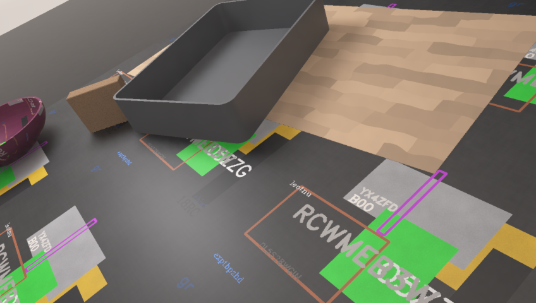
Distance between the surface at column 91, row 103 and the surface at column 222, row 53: 199 millimeters
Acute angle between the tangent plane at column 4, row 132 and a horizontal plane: 38°
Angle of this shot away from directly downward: 52°
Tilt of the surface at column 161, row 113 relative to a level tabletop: 90°
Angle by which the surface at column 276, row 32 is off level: 0°
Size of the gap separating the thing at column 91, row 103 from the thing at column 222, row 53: 11 millimeters
